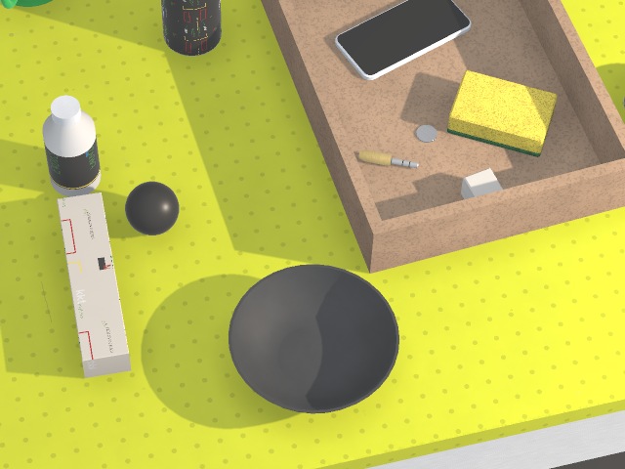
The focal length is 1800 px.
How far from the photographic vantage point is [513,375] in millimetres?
1829

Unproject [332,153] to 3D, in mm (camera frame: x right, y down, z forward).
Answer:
(21, -86, 1922)

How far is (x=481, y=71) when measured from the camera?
203.8 cm

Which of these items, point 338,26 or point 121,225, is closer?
point 121,225

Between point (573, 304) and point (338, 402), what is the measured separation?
27.8 centimetres

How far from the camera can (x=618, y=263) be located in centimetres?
190.6

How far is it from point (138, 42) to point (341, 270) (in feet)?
1.32

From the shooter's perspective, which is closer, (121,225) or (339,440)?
(339,440)

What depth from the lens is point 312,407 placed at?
1780 millimetres

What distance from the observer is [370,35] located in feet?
6.73

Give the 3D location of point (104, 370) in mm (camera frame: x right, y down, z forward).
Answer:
(-209, 137, 1809)

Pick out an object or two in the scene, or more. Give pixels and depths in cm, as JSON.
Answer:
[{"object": "bowl", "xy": [313, 338], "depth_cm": 184.2}, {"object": "box", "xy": [94, 285], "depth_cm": 183.2}]

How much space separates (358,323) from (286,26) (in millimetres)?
359

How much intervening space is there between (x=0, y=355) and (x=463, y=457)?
1149 millimetres

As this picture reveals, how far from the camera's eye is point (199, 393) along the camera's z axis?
5.936 ft

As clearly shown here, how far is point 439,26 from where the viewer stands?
2.06 meters

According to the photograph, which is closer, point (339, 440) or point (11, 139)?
point (339, 440)

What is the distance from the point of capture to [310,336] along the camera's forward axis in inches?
72.57
